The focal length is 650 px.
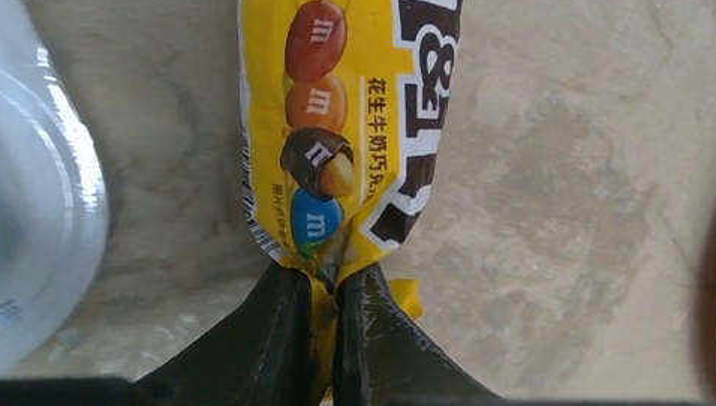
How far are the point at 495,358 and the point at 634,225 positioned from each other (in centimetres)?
6.4

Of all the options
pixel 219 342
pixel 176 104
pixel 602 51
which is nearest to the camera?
pixel 219 342

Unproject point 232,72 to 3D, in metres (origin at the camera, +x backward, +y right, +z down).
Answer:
(-0.139, -0.027, -0.029)

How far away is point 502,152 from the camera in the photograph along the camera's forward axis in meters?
0.178

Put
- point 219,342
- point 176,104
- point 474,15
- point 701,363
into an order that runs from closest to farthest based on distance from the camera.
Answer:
point 219,342
point 176,104
point 474,15
point 701,363

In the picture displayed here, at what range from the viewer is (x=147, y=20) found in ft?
0.422

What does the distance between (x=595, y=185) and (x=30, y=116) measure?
15.6cm

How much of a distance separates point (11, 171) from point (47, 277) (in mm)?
23

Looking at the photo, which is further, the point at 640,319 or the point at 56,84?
the point at 640,319

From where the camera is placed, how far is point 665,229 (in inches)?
8.55

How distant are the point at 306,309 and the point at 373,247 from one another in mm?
23

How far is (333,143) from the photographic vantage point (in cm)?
11.4

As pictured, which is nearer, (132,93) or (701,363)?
(132,93)

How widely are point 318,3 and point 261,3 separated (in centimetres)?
1.0

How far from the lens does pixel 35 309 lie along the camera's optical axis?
0.130m

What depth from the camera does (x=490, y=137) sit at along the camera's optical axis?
17.5cm

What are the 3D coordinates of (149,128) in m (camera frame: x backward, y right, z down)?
(-0.134, -0.044, -0.016)

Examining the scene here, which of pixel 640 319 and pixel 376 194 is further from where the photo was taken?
pixel 640 319

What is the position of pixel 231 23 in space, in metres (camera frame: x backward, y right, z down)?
(-0.136, -0.027, -0.039)

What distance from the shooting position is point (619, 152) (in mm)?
198

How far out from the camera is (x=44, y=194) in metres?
0.124

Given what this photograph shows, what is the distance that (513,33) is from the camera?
0.556 feet

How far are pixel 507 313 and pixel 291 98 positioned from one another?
0.361 feet
